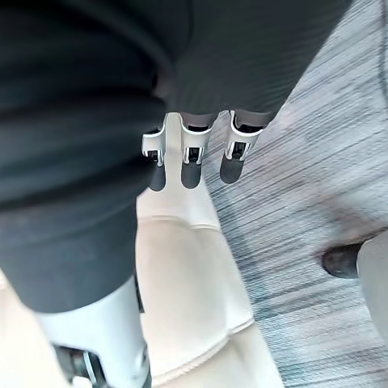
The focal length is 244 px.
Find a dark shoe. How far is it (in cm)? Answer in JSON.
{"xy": [340, 260], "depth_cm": 46.4}
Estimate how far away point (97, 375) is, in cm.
7.5
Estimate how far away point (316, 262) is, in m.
0.52
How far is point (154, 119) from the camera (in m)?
0.06
